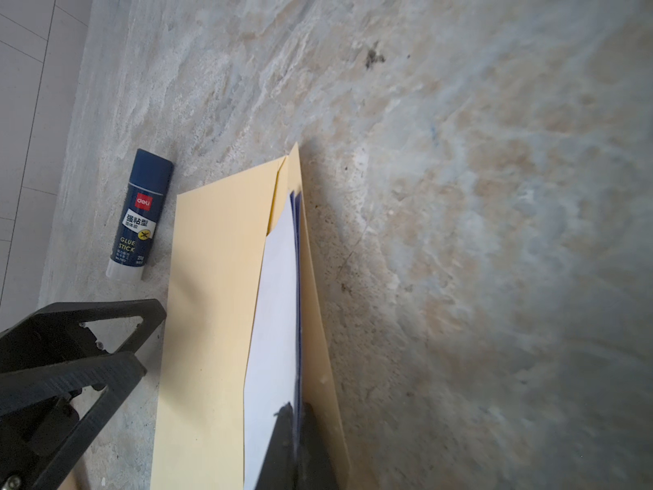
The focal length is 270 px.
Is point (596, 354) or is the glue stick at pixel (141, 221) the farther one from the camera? glue stick at pixel (141, 221)
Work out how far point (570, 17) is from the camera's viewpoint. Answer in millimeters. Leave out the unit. 90
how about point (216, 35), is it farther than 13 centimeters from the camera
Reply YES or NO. YES.
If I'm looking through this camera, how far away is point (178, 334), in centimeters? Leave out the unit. 17.0
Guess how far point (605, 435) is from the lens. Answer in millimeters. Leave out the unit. 70
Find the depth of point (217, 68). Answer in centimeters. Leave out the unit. 19.5
